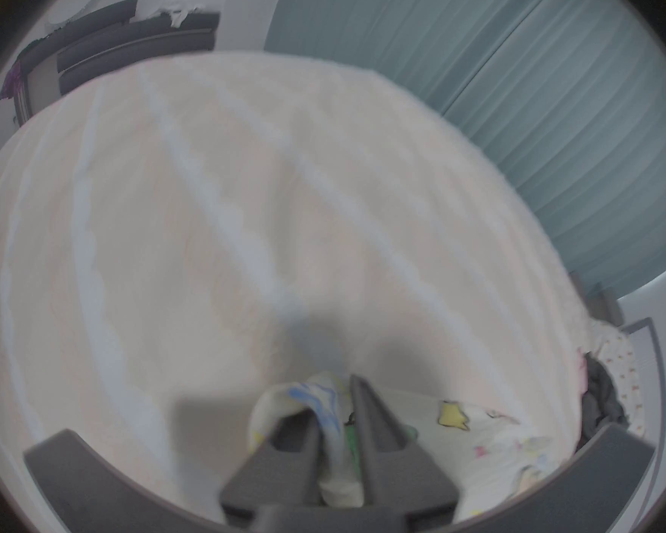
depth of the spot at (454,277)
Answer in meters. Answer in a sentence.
The spot at (454,277) sits 0.129 meters from the camera.
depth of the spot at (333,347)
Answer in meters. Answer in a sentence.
The spot at (333,347) sits 0.076 meters from the camera.
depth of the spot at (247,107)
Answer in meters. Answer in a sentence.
The spot at (247,107) sits 0.146 meters from the camera.
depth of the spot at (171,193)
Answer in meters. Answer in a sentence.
The spot at (171,193) sits 0.082 meters from the camera.
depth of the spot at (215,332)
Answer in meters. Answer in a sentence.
The spot at (215,332) sits 0.063 meters from the camera.
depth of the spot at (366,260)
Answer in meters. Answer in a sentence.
The spot at (366,260) sits 0.105 meters from the camera.
